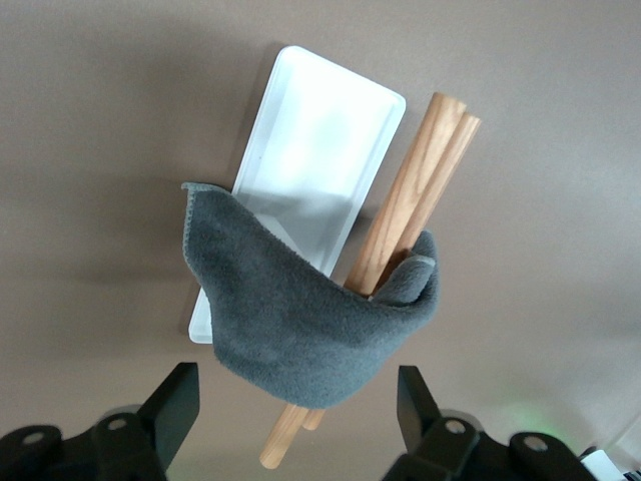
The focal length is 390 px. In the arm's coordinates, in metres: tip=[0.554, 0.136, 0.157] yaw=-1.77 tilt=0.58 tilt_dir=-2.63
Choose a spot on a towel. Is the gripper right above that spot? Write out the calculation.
Towel: pixel (303, 338)
Going straight down, the gripper lands at: (268, 326)
Gap right in the picture ~ 0.014 m
Gap up in the picture ~ 0.000 m
Picture right, in the arm's axes = (cos(yaw), sin(yaw)) = (cos(-1.77), sin(-1.77)) = (-0.198, -0.980)
Picture up, in the arm's axes = (-sin(yaw), cos(yaw)) = (0.980, -0.198)
Move = gap right * picture right + gap up * picture up = 0.014 * (-0.198, -0.980) + 0.000 * (0.980, -0.198) = (-0.003, -0.014) m
Goal = tip + move = (0.554, 0.136) + (-0.003, -0.014) = (0.551, 0.122) m
Distance to move = sqrt((-0.003)**2 + (-0.014)**2) = 0.014 m
Lined up (within 0.02 m)? 0.014 < 0.02, so yes
